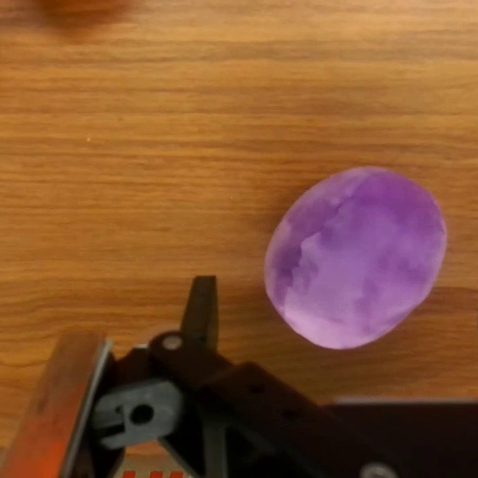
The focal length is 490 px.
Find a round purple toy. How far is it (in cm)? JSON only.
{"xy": [358, 259], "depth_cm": 17.1}
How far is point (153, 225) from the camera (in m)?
0.223
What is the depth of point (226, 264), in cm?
22.8
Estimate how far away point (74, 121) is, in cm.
20.9
